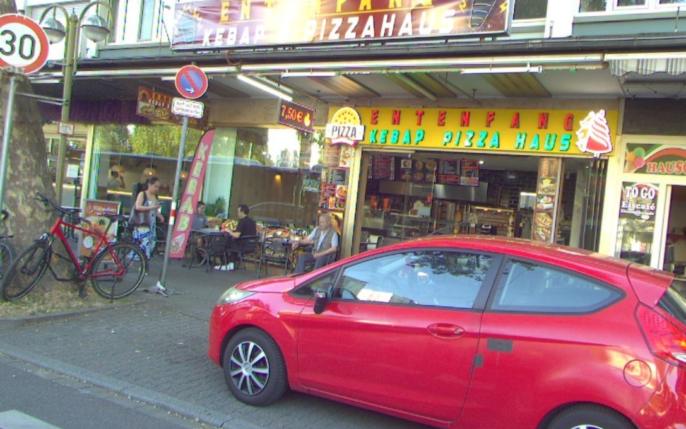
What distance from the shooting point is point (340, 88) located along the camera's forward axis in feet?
35.6

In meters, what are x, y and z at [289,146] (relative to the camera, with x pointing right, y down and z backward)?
(-1.04, -1.27, -12.15)

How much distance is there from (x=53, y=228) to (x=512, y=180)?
1147cm

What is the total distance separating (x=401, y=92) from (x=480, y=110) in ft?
4.50

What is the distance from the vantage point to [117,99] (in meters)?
14.6

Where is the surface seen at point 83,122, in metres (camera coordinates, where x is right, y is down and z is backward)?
(-6.15, -2.09, -15.01)

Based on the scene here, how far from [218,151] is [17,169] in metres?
6.46

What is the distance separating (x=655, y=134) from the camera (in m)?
8.66

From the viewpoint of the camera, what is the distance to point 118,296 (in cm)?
771

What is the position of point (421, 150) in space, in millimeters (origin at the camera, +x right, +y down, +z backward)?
(1333, -1049, -10562)

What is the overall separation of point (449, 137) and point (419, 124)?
0.59 m

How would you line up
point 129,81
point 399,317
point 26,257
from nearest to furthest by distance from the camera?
1. point 399,317
2. point 26,257
3. point 129,81

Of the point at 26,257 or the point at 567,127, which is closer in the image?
the point at 26,257

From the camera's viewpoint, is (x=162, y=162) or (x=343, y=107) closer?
(x=343, y=107)

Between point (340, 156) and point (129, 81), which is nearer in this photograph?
point (340, 156)

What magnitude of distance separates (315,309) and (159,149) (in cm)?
1856

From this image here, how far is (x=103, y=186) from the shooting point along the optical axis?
49.9ft

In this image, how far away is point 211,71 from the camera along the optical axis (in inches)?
402

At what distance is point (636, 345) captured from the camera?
3.57 metres

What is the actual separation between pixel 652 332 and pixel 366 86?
7453 mm

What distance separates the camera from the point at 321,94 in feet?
37.6

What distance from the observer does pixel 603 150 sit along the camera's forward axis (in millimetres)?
8916

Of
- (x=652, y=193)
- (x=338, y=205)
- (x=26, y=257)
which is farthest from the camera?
(x=338, y=205)
